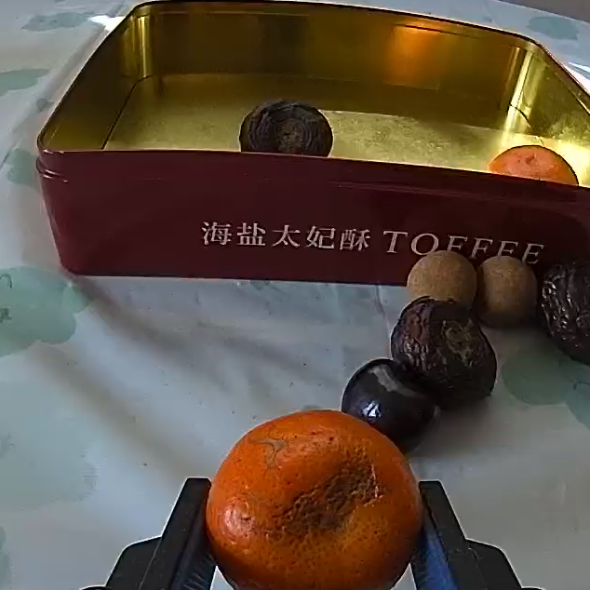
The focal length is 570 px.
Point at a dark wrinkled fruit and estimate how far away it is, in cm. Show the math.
Pixel: (286, 127)
Edge pixels: (241, 124), (332, 130)
Size in the image = √((332 − 241)² + (130 − 124)²) = 91 px
Physical size ≈ 3.8 cm
Distance = focal length × physical size ÷ size in the image = 570 × 3.8 ÷ 91 = 23.8 cm
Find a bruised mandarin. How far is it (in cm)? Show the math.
Pixel: (314, 514)
Edge pixels: (217, 564), (410, 467)
Size in the image = √((410 − 217)² + (564 − 467)²) = 216 px
Physical size ≈ 3.9 cm
Distance = focal length × physical size ÷ size in the image = 570 × 3.9 ÷ 216 = 10.3 cm
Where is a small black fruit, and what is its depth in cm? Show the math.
Pixel: (388, 402)
Edge pixels: (352, 376), (429, 424)
Size in the image = √((429 − 352)² + (424 − 376)²) = 91 px
Physical size ≈ 2.4 cm
Distance = focal length × physical size ÷ size in the image = 570 × 2.4 ÷ 91 = 15.0 cm
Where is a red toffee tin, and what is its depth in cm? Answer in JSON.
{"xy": [346, 237], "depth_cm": 18.8}
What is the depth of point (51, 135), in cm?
17.8
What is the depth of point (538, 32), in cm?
45.9
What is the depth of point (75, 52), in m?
0.334
